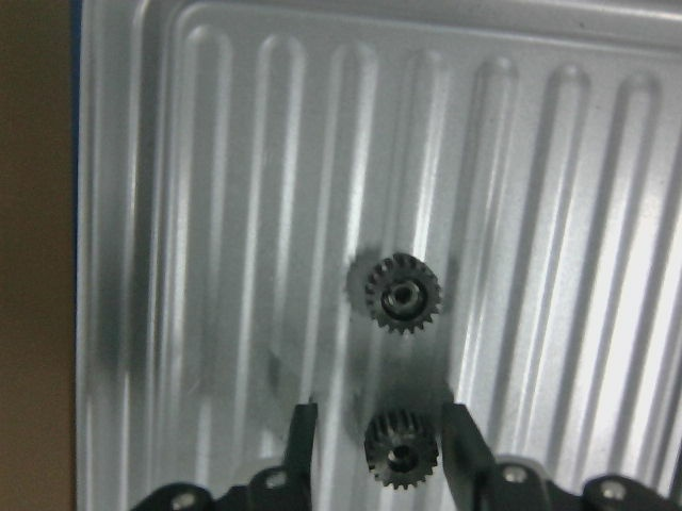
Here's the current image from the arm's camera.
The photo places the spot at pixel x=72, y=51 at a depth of 13.9cm.
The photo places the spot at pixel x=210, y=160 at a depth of 14.3cm.
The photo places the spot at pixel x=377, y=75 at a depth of 13.8cm.
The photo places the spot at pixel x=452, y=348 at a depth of 15.2cm.
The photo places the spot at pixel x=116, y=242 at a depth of 14.4cm.
